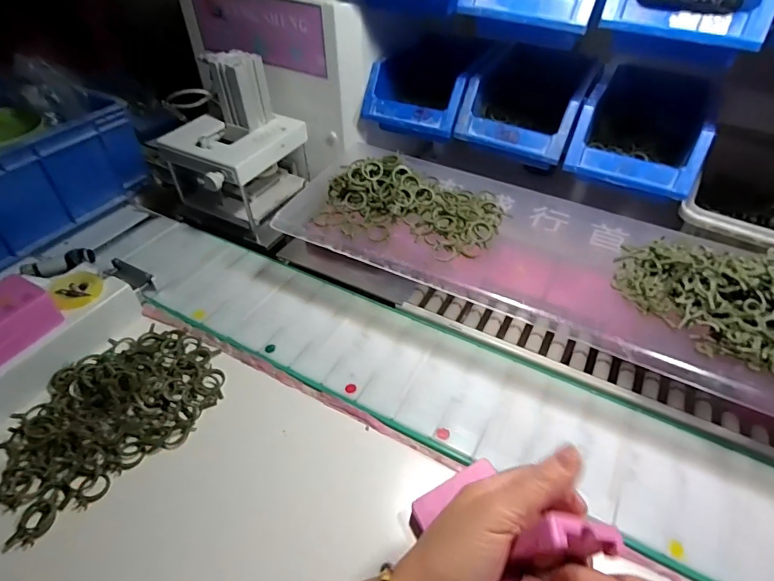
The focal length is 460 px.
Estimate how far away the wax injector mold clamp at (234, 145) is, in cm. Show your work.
Opposite edges: (259, 56), (183, 205)
Physical span ~ 20.9 cm
Span in the image = sqrt((259 - 183)**2 + (205 - 56)**2) = 167 px
Depth = focal length * physical span / span in the image = 460 * 20.9 / 167 = 57.6 cm
